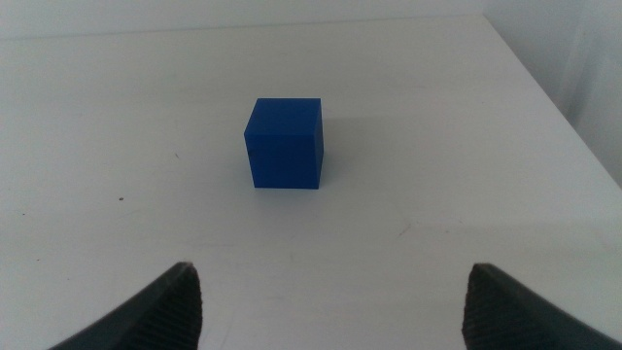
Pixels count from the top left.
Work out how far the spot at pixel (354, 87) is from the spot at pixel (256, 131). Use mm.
178
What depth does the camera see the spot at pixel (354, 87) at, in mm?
454
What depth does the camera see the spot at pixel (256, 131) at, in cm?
31.1
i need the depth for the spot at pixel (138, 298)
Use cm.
9.3
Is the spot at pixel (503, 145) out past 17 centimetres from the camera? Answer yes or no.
Yes
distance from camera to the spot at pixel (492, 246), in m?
0.278
